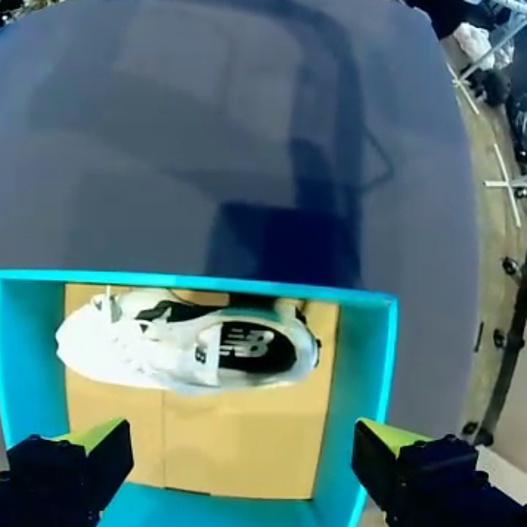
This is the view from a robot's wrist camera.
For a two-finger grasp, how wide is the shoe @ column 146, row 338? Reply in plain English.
My estimate is 8 cm.
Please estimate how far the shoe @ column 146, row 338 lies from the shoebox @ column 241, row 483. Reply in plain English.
The distance is about 25 cm.
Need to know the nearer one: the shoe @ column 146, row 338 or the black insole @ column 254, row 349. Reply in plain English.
The shoe is closest.
